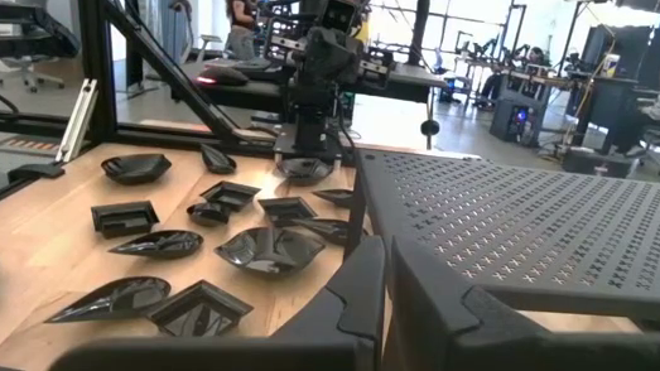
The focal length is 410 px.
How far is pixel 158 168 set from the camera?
0.60m

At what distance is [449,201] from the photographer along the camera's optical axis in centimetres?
29.2

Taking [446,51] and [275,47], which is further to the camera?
[446,51]

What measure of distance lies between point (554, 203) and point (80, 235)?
46.7 cm

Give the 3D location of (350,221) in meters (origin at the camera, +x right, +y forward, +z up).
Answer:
(0.021, 0.423, -0.037)

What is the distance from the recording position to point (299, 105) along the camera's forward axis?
2.386 ft

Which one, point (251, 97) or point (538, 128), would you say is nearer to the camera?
point (251, 97)

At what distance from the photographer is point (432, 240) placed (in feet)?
0.77

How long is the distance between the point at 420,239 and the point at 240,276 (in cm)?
23.3

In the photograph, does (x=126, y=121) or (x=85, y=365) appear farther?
(x=126, y=121)

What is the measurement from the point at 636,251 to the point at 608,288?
6.7 centimetres

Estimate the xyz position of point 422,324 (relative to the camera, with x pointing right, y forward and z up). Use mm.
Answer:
(18, 77, -27)

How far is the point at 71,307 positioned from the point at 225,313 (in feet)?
0.37

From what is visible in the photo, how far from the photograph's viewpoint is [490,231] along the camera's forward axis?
0.832 feet

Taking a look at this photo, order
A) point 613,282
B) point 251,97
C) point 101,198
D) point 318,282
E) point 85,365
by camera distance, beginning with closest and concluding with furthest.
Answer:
point 85,365, point 613,282, point 318,282, point 101,198, point 251,97

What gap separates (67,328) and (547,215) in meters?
0.37

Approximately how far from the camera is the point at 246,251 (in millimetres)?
413

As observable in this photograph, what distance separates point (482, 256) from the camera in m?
0.22

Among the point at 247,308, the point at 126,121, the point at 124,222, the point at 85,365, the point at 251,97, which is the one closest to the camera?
the point at 85,365

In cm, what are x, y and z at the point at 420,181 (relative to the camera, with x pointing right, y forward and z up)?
(7.3, 32.5, 0.3)

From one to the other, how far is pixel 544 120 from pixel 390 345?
4640 millimetres

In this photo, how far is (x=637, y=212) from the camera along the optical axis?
31.3cm

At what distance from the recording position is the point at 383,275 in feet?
0.26
